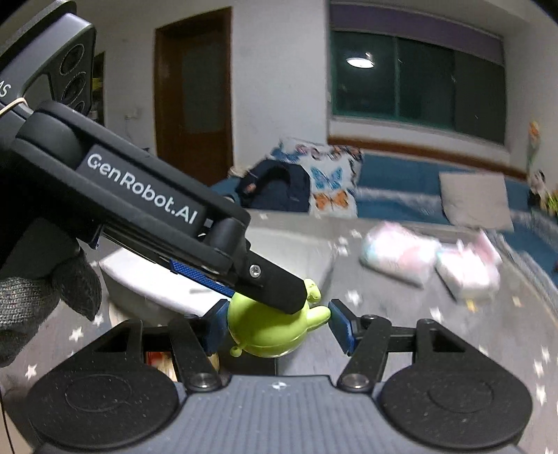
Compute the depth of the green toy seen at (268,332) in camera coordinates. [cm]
From the viewpoint of this photo, the green toy seen at (268,332) is 11.8 centimeters away.

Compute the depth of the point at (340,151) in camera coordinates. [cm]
From the viewpoint of this photo, the point at (340,151) is 166.0 centimeters away.

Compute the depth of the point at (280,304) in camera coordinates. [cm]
From the viewpoint of this photo, the point at (280,304) is 12.1 centimeters away.

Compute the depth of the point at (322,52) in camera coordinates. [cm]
From the viewpoint of this photo, the point at (322,52) is 159.8 centimeters away.

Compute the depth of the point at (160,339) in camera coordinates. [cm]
From the viewpoint of this photo, the point at (160,339) is 8.5 centimeters away.

